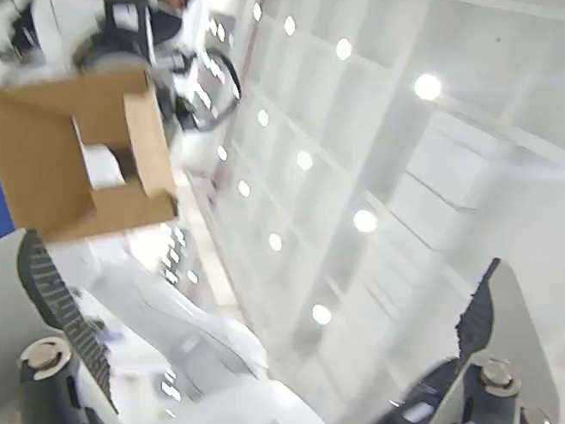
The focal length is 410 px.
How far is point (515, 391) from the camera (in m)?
0.083
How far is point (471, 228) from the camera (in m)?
5.378
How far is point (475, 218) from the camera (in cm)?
533.4
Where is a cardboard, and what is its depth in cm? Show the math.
Pixel: (35, 126)
Edges: (63, 79), (93, 236)
Apparent size = sqrt((93 - 63)**2 + (236 - 79)**2) = 160 px
Actual size ~ 7.8 cm
Distance = focal length * actual size / apparent size = 410 * 7.8 / 160 = 20.0 cm
